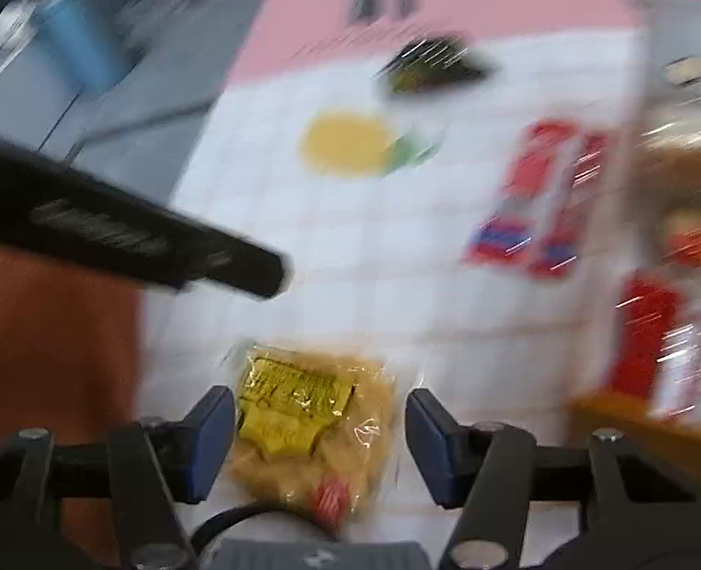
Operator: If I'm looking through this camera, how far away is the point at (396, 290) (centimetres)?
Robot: 33.1cm.
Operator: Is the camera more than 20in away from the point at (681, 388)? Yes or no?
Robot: No.
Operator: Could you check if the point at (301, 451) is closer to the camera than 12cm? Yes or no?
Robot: No.
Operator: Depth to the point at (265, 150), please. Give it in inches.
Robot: 18.0in.
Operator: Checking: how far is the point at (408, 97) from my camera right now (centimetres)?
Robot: 44.8cm.
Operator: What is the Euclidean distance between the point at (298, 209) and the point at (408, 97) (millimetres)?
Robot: 147mm.
